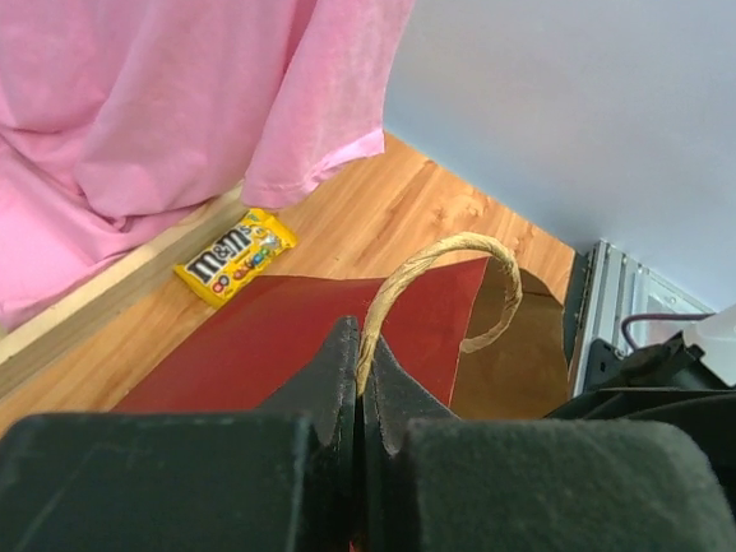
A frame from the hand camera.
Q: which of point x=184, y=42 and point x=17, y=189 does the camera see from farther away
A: Point x=17, y=189.
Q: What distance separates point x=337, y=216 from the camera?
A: 0.614 m.
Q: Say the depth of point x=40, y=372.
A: 0.389 m.
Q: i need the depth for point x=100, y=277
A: 0.402 m.
